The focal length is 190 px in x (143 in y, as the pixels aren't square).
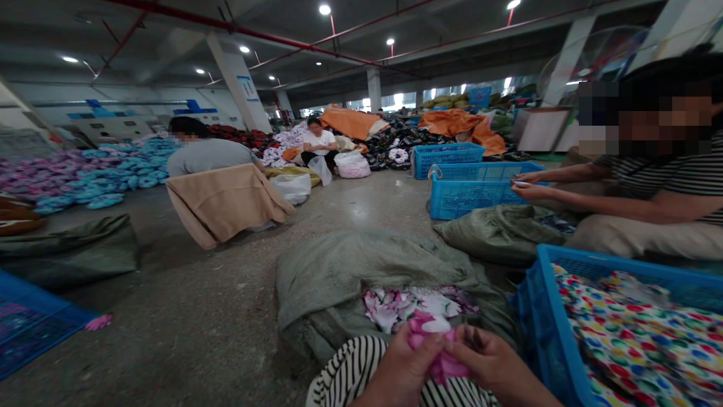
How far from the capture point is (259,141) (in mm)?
3988

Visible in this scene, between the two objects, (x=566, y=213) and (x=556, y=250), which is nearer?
(x=556, y=250)

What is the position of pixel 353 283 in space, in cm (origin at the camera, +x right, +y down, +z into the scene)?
(-3.3, 40.6, 76.2)

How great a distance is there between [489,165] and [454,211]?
1.990 ft

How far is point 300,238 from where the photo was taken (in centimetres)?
138.2

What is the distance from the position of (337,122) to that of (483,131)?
236.4cm

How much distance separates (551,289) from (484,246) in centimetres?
46.9

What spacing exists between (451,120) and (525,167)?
235.8 cm

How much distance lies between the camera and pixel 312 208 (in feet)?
5.892

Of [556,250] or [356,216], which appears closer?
[556,250]

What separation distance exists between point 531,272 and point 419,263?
0.362 metres

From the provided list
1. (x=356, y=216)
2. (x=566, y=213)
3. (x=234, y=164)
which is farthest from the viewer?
(x=356, y=216)

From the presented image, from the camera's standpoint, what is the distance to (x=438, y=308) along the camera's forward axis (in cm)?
69.6

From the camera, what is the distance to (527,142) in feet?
8.360

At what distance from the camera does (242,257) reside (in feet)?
4.083

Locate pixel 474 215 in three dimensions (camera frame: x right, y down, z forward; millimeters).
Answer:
(587, 81, 1015)

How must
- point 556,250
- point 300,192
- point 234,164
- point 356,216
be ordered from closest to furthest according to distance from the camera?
point 556,250 → point 234,164 → point 356,216 → point 300,192

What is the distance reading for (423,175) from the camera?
237.0 centimetres

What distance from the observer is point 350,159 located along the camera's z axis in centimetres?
248.7

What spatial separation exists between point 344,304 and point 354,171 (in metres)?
1.992

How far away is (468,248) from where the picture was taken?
1.040 metres

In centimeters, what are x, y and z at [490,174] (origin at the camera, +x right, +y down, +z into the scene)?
(106.2, -31.3, 160.7)
